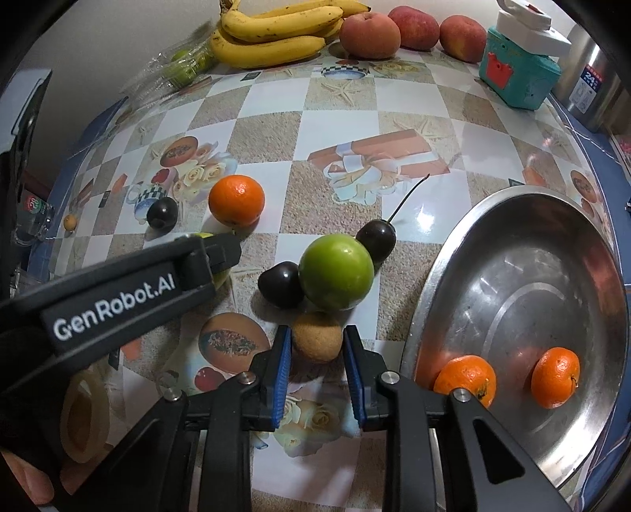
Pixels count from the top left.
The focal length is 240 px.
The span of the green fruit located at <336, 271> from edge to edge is 1.3 in.
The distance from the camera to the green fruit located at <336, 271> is 3.7 in.
